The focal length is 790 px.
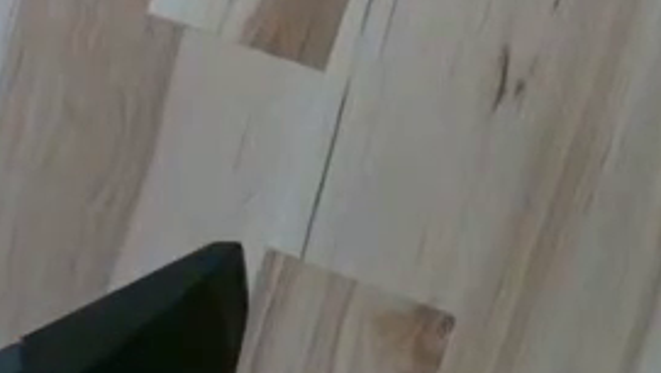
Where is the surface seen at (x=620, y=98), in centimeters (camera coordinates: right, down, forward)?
(6.4, -1.9, 16.5)

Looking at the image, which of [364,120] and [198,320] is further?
[364,120]

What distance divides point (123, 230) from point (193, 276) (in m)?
0.107

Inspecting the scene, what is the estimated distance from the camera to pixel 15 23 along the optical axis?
207 mm

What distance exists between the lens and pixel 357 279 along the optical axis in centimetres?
18.3

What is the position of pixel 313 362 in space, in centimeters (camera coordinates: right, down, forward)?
(-0.3, 4.0, 18.6)

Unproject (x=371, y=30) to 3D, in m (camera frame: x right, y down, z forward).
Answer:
(0.010, -0.036, 0.181)

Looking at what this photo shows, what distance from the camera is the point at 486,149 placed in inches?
6.85

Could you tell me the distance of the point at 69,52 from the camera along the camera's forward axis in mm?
203

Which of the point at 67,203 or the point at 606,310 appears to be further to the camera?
the point at 67,203

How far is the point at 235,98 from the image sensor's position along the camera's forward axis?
191 millimetres

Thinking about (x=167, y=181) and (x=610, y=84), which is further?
(x=167, y=181)

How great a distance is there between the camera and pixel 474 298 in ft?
0.575

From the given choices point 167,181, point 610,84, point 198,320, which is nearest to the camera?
point 198,320

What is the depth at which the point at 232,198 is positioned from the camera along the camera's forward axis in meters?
0.191

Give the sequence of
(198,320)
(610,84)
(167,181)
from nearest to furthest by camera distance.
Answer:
1. (198,320)
2. (610,84)
3. (167,181)

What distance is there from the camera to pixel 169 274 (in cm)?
9.9

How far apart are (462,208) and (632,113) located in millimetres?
43

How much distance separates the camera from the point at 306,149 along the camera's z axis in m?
0.186

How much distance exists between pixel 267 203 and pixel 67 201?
0.051m

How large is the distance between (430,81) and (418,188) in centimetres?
2.4

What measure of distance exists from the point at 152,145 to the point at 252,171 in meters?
0.026

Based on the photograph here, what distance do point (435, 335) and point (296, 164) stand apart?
0.050m
